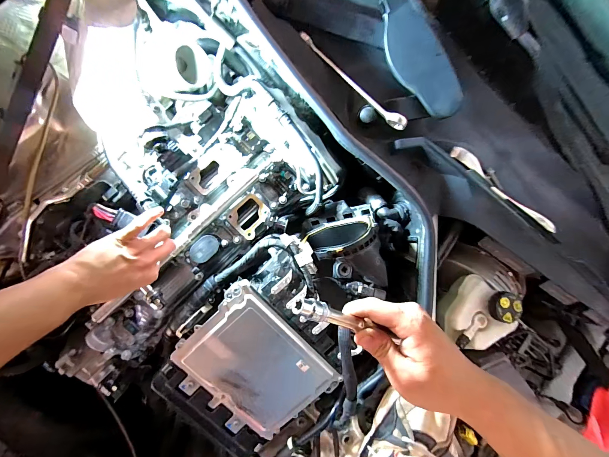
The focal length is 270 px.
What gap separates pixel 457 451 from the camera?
1.751 feet

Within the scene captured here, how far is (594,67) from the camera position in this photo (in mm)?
461

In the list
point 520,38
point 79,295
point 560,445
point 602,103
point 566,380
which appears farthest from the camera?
point 566,380

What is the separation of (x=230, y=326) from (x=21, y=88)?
16.01 inches

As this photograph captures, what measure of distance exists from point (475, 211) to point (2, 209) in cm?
71.5

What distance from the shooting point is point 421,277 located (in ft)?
1.330

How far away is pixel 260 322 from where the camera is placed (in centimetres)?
40.0

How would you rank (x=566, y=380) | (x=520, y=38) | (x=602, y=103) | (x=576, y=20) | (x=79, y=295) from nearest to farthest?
(x=79, y=295) → (x=520, y=38) → (x=576, y=20) → (x=602, y=103) → (x=566, y=380)

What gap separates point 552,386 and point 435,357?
62.8 cm

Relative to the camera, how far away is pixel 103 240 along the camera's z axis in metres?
0.330

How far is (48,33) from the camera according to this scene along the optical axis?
12.85 inches

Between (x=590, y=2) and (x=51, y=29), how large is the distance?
78.9 centimetres

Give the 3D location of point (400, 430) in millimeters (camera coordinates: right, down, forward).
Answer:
(136, 288, 382)

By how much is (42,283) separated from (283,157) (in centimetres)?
37.1

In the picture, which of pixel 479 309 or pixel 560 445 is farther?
pixel 479 309

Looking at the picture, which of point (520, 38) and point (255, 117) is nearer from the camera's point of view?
point (520, 38)

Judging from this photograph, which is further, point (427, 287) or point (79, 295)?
point (427, 287)

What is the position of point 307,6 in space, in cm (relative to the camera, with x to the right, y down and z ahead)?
(0.4, -32.3, 39.0)

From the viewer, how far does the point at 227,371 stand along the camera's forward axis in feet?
1.368

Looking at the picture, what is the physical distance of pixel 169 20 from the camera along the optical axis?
1.748ft

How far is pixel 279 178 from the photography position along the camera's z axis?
1.626ft

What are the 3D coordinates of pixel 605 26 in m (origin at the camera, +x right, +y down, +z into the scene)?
(0.485, -0.326, 0.432)

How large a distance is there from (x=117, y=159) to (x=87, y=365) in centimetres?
34.2
